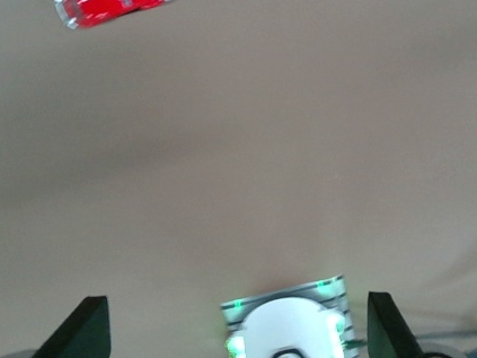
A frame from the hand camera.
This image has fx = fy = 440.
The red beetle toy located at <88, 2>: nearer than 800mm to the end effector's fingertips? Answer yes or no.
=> Yes.
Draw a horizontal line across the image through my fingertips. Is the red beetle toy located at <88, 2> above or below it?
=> Above.
